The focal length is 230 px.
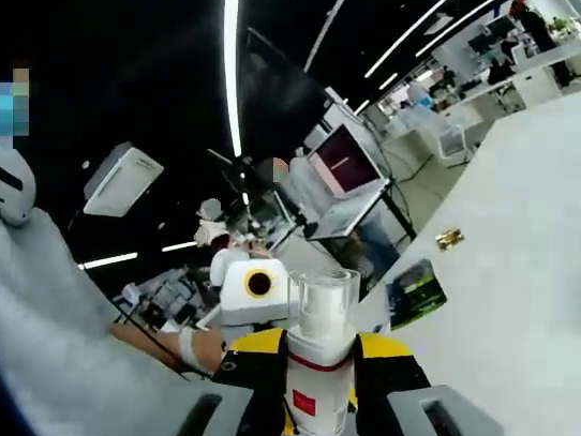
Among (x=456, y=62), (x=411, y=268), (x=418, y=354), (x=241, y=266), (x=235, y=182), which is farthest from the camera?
(x=456, y=62)

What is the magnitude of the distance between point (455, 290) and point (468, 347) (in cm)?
12.1

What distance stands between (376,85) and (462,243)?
17.918ft

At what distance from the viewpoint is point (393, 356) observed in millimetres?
73

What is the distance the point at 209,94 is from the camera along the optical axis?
2402mm

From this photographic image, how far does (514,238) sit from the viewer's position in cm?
24.7

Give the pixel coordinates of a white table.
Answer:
[521, 271]

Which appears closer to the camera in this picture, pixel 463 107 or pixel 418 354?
pixel 418 354

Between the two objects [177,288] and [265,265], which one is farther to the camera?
[177,288]

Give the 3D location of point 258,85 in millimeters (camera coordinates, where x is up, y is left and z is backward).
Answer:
(474, 127, -709)

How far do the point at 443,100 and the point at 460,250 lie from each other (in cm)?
264.0

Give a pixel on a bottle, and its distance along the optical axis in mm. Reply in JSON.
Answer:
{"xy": [321, 373], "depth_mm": 91}

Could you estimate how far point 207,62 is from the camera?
1.904 metres

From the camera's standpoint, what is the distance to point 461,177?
577 mm

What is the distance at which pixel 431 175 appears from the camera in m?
2.827

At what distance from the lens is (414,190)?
2.883m

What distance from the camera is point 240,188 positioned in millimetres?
1329

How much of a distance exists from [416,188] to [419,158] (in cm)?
77.5

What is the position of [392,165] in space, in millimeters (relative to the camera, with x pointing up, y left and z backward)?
(901, -1684, -3448)
